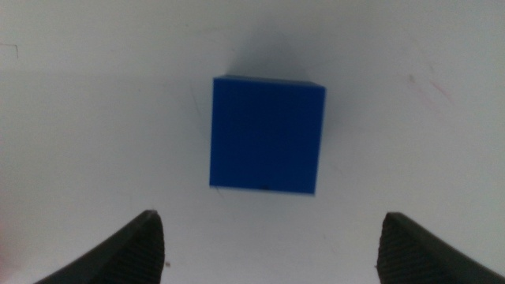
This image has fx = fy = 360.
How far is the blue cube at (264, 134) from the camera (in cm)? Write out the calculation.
True size ~ 5.0 cm
Edges: (260, 189), (270, 79)
Size in the image = sqrt((270 - 260)**2 + (189 - 79)**2) = 110 px
Depth = focal length * true size / size in the image = 360 * 5.0 / 110 = 16.4 cm
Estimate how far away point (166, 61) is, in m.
0.20
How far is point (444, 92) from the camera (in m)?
0.20
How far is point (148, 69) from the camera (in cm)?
20.4
